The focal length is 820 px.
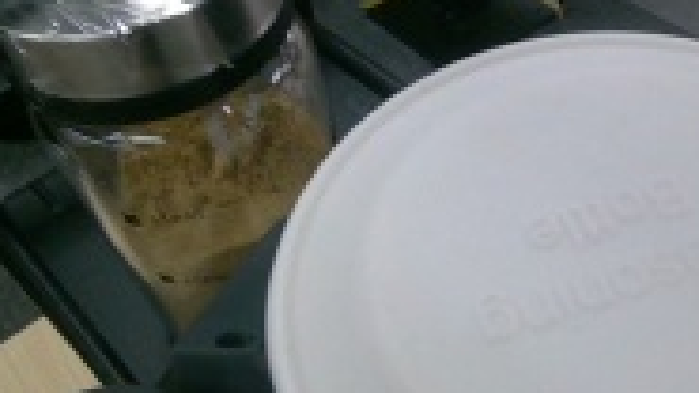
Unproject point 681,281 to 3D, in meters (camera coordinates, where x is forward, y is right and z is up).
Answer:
(0.069, 0.029, -0.008)

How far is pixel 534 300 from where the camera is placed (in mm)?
71

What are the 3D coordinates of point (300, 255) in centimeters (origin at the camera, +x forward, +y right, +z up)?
(7.8, -0.4, -0.5)

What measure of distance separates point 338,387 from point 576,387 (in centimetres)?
2.0

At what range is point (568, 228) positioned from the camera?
0.075 meters

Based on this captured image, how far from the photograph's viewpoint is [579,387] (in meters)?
0.065

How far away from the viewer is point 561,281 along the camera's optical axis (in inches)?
2.80

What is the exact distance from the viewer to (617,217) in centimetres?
7.4

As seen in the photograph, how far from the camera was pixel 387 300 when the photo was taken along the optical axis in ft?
0.241

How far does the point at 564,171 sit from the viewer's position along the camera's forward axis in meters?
0.079

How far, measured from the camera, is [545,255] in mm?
73

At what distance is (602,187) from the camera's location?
7.7 cm

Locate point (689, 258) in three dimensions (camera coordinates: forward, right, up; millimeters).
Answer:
(70, 31, -6)
